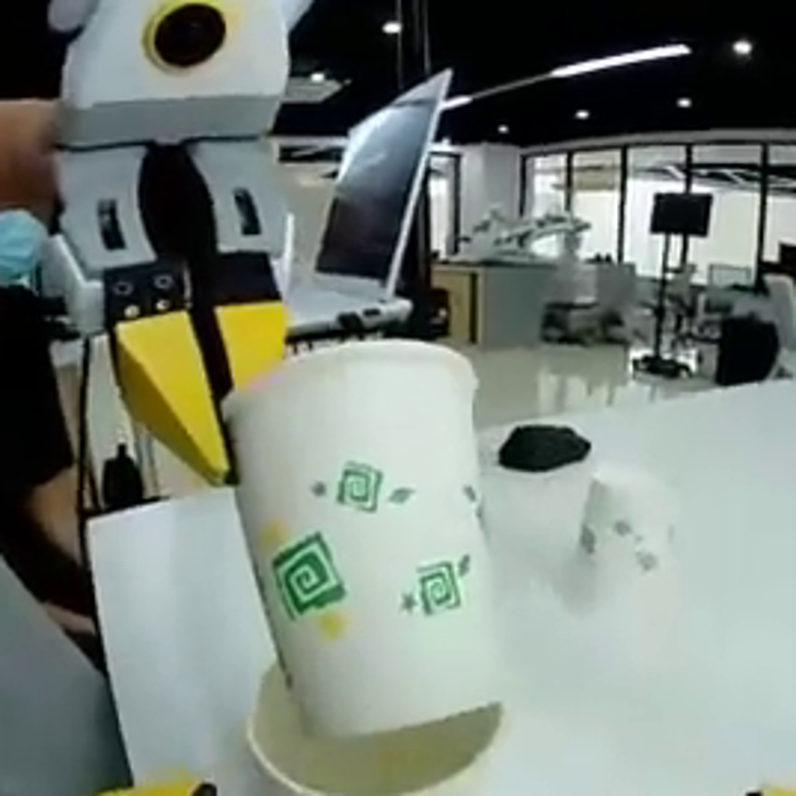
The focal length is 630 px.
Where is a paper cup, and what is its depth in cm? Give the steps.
Position in the image: (357, 449)
Endpoints: (343, 346), (395, 725)
Apparent size = sqrt((395 - 343)^2 + (725 - 346)^2) = 383 px
Physical size ≈ 8.6 cm
Depth = focal length * physical size / apparent size = 630 * 8.6 / 383 = 14.1 cm
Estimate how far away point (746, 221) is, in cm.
492.7
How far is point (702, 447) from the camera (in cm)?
71.0
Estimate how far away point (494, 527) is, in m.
0.504
